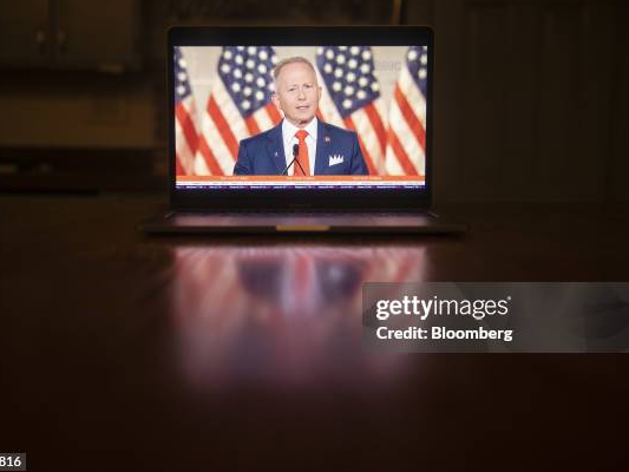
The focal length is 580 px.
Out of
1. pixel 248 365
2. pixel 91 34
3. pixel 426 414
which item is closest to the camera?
pixel 426 414

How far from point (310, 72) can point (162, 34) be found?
2635mm

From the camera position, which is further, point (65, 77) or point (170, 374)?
point (65, 77)

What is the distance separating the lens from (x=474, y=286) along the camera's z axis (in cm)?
46

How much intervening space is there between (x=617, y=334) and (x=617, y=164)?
122 inches

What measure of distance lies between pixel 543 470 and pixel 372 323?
0.16m

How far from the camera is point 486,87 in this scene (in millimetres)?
2988

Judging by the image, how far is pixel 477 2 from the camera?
298cm

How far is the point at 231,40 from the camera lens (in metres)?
0.95

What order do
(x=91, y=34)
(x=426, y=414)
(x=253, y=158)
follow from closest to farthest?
(x=426, y=414), (x=253, y=158), (x=91, y=34)

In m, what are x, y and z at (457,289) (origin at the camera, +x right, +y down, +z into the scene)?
(0.11, 0.04, 0.45)

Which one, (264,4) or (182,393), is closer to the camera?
(182,393)

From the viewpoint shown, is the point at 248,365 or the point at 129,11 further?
the point at 129,11

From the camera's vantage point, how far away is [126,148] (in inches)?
127

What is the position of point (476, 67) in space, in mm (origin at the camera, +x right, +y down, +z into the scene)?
(829, -863, 2987)

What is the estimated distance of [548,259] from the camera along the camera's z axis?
23.4 inches

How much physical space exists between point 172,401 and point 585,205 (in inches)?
44.9

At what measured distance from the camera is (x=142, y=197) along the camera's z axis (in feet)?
9.02

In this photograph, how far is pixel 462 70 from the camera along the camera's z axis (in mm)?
2979

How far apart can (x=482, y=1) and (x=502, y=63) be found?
33cm

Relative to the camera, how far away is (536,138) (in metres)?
3.01

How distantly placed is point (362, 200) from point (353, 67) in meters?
0.22

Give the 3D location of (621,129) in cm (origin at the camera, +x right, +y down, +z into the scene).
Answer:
(159, -55, 304)
